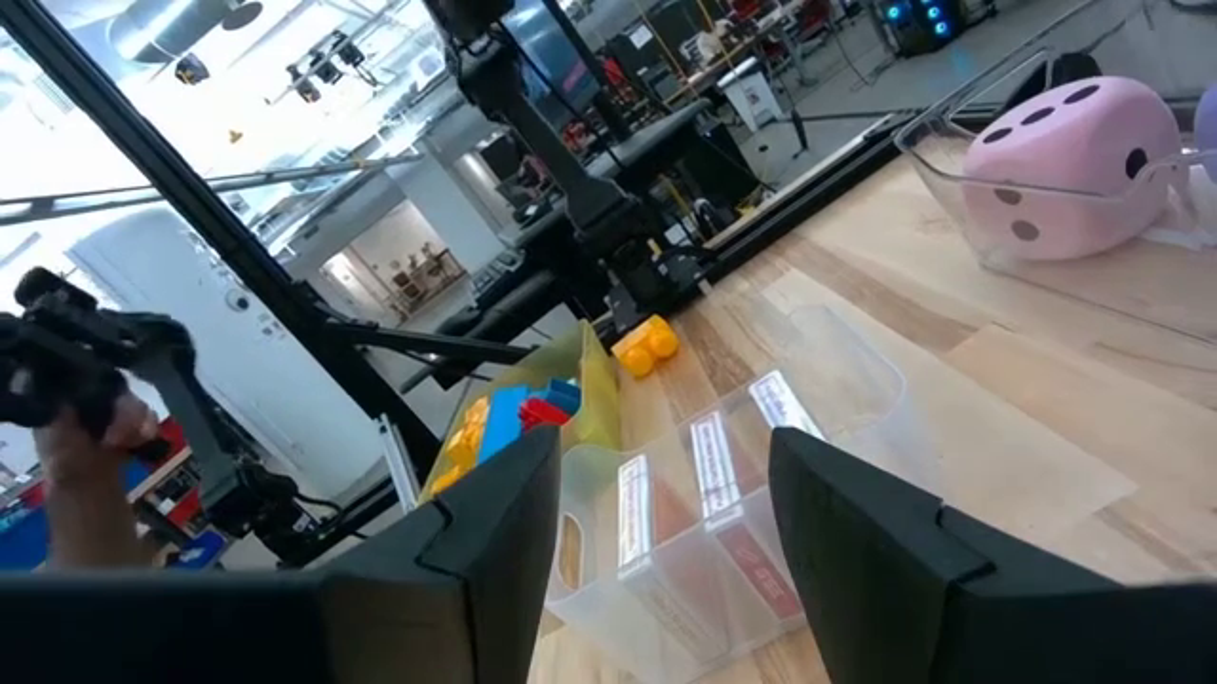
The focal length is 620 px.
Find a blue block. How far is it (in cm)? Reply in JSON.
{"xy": [508, 396], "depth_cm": 63.0}
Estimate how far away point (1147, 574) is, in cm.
21.9
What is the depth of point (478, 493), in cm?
7.7
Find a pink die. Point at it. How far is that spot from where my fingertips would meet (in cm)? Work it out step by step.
Where the fingertips would meet: at (668, 451), depth ≈ 10.9 cm
Pink die: at (1075, 141), depth ≈ 33.6 cm
Forward = object depth - fingertip depth = 33.6 - 10.9 = 22.7 cm
Right of the fingertips ≈ 24.4 cm
Down from the fingertips ≈ -13.0 cm
Total distance = √(forward² + right² + down²) = √(22.7² + 24.4² + (-13.0)²) = 35.8 cm
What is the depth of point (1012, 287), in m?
0.394
